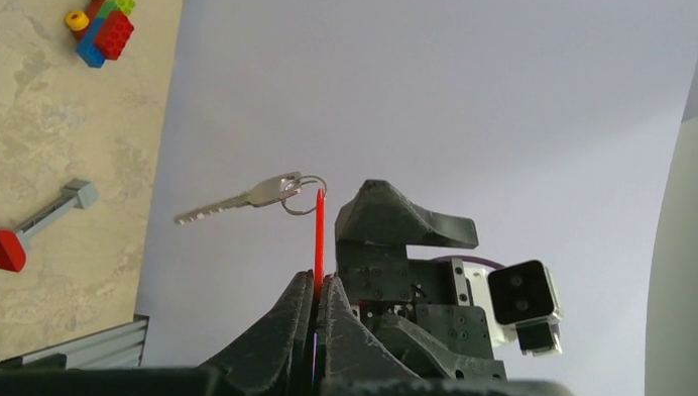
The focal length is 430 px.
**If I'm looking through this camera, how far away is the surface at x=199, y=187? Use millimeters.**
857

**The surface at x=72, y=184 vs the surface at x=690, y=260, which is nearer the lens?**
surface at x=72, y=184

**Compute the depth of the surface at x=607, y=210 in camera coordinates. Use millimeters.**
742

